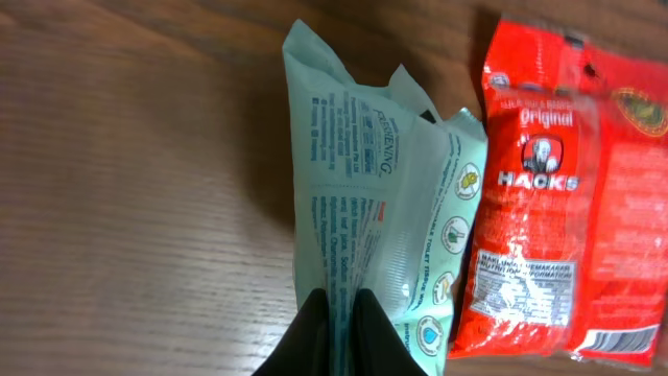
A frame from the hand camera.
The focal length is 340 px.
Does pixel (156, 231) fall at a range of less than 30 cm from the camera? yes
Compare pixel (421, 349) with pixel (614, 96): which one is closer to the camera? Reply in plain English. Pixel (421, 349) is closer to the camera.
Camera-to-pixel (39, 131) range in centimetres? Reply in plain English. Somewhere near 14.2 cm.
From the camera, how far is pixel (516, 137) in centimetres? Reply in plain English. About 14.9 cm from the camera.
